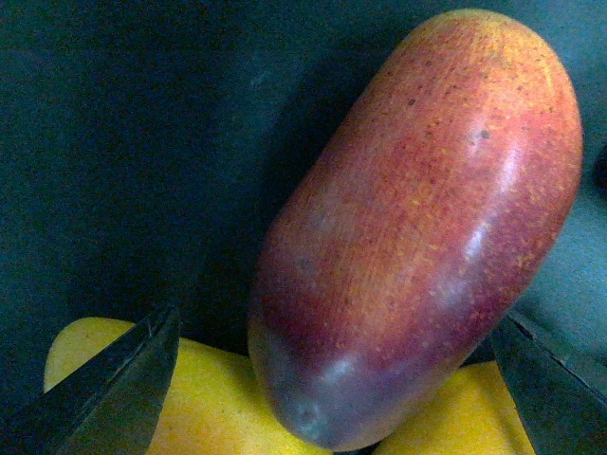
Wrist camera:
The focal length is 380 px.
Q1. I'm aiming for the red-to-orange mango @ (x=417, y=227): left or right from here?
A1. Right.

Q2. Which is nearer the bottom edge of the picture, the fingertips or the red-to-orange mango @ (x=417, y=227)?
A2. The fingertips.

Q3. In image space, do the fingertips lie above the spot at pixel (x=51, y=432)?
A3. Yes.

